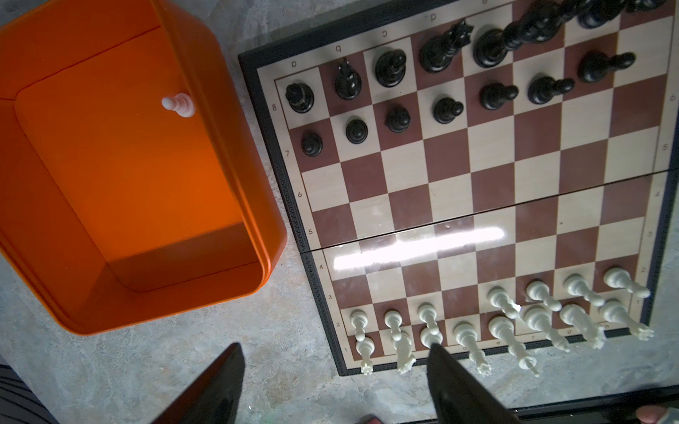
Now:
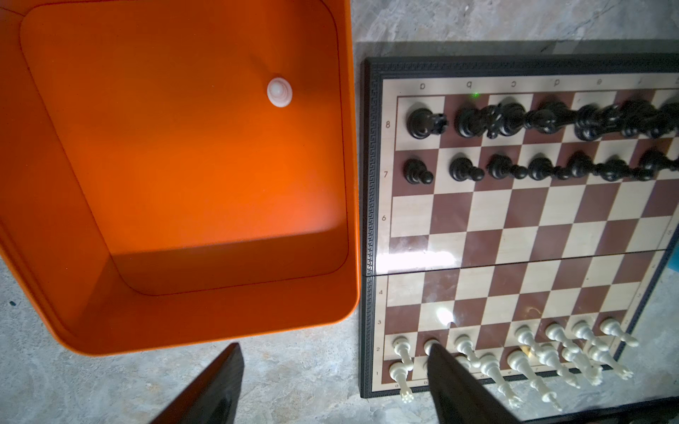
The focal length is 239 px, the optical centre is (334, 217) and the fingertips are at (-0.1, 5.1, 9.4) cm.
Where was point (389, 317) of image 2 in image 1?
[338, 291]
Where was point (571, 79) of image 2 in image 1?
[449, 8]
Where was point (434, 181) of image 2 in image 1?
[336, 149]
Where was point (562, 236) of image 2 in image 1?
[505, 178]
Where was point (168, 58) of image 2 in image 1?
[103, 101]
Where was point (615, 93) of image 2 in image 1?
[511, 5]
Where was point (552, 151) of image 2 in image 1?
[456, 89]
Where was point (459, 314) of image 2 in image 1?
[410, 281]
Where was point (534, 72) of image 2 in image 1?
[406, 14]
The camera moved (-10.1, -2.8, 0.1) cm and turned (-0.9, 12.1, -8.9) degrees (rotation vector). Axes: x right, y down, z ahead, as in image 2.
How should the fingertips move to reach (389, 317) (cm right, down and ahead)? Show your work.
In image 1: (338, 291)
Lens distortion: small
Without the rotation = (338, 291) rotated by (0.9, -12.1, 8.9) degrees = (276, 284)
Disparity in x = 276 - 389 = -113 px
Pixels from centre = 276 - 334 = -58 px
Depth = (focal length × move right - pixels from centre × move ahead) / disparity = (239 × (-10.1) - (-58) × 0.1) / (-113) = (-2413.9 - (-5.8)) / (-113) = -2408.1 / (-113) = 21.3 cm
Right of the camera ≈ 4.8 cm
Down from the camera ≈ 8.3 cm
From the fingertips = (right, down, depth) - fingertips = (4.8, 8.3, 21.3) - (-0.1, 5.1, 9.4) = (4.9, 3.2, 11.9) cm
Would closing now pinch that exact spot? no
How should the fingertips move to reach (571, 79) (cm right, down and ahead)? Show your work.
In image 1: (449, 8)
Lens distortion: small
Without the rotation = (449, 8) rotated by (0.9, -12.1, 8.9) degrees = (421, 35)
Disparity in x = 421 - 571 = -150 px
Pixels from centre = 421 - 334 = 87 px
Depth = (focal length × move right - pixels from centre × move ahead) / disparity = (239 × (-10.1) - 87 × 0.1) / (-150) = (-2413.9 - 8.7) / (-150) = -2422.6 / (-150) = 16.2 cm
Right of the camera ≈ 16.1 cm
Down from the camera ≈ -8.8 cm
From the fingertips = (right, down, depth) - fingertips = (16.1, -8.8, 16.2) - (-0.1, 5.1, 9.4) = (16.2, -13.9, 6.8) cm
Would closing now pinch that exact spot? no
